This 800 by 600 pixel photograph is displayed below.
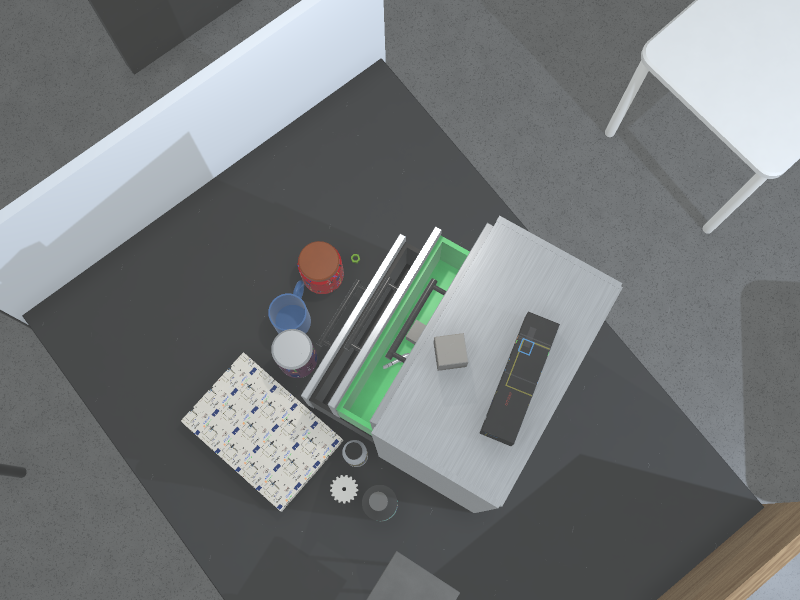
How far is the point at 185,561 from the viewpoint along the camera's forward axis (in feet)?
8.020

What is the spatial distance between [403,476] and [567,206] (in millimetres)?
1147

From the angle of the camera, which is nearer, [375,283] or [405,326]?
[405,326]

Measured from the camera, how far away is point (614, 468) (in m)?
1.786

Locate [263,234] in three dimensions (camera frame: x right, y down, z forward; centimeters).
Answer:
(-26.7, -12.8, 189.1)

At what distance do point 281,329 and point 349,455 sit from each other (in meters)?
0.263

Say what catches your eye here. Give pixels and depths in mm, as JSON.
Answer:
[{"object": "book", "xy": [262, 431], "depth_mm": 1777}, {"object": "jar", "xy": [320, 267], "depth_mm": 1771}]

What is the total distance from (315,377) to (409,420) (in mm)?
366

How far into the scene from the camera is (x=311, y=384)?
5.493 ft

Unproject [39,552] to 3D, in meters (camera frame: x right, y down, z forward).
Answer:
(-0.915, 0.641, 2.450)

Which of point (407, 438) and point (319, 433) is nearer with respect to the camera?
point (407, 438)

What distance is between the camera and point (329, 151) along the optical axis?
1931 mm

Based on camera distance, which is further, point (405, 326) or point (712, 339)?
point (712, 339)

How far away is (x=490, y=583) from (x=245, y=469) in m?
0.489

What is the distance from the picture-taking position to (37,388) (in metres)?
2.547

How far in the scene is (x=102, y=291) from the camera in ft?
6.120

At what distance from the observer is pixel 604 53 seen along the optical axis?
9.072 ft

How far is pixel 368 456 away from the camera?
5.879ft
